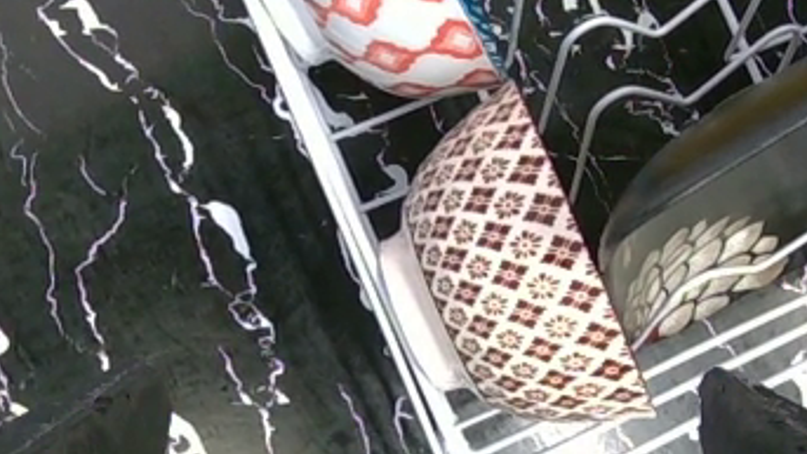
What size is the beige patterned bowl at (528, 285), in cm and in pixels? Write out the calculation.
Actual size ≈ 8.8 cm
Edges: (436, 149), (548, 418)
Size in the image = √((548 − 436)² + (418 − 149)²) = 291 px
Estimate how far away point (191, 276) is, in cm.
36.0
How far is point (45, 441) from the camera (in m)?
0.104
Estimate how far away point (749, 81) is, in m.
0.398
